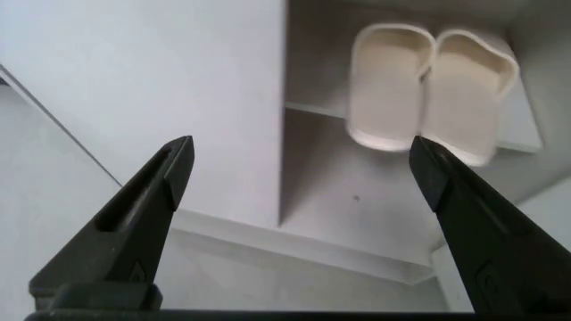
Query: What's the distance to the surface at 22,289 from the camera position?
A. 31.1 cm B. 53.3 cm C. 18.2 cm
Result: B
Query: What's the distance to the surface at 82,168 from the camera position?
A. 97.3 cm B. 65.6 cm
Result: B
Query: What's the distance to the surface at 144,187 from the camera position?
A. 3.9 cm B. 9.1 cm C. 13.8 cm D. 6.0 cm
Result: B
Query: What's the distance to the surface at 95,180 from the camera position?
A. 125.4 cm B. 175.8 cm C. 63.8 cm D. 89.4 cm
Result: C
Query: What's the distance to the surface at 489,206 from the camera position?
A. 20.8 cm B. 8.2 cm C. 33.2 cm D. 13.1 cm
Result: B
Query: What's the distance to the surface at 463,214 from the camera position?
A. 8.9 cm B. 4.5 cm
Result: A
